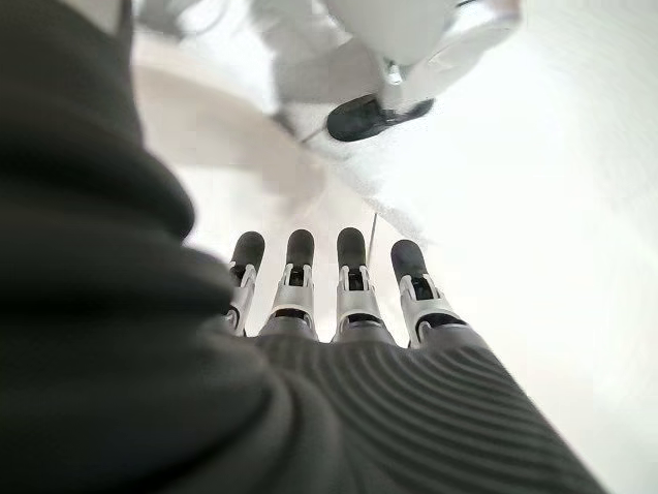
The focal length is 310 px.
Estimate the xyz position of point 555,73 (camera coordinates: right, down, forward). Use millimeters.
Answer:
(349, -269, 509)

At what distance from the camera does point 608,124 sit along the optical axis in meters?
0.52

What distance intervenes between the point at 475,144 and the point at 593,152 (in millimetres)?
182

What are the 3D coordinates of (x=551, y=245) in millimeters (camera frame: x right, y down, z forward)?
(355, -3, 531)

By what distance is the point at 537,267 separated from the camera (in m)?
0.53

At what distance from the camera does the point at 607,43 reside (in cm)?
48.9

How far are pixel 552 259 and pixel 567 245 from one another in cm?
3.3

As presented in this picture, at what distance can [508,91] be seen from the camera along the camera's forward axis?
1.697ft

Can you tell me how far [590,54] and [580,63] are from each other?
0.02 metres

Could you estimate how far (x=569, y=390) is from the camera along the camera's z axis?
521 mm

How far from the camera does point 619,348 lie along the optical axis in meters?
0.52

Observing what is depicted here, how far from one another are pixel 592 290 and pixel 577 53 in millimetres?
367

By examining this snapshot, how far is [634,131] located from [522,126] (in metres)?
0.17

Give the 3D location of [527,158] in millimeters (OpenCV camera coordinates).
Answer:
(317, -142, 528)

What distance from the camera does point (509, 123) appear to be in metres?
0.52

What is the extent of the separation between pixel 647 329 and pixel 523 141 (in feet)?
1.16

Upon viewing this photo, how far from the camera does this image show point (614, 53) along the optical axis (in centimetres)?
49.2

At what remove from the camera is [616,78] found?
19.73 inches
